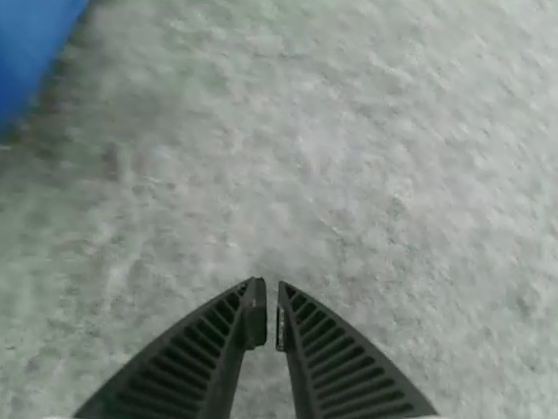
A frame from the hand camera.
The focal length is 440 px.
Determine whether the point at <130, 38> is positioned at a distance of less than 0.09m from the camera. No
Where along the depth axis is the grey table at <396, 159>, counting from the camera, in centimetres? 21.6cm from the camera.
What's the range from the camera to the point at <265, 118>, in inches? 7.7in or so.
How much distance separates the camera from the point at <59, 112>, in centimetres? Its depth is about 16.6cm.
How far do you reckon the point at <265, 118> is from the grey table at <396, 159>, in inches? Approximately 2.7in.
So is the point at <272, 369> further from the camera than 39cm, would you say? No
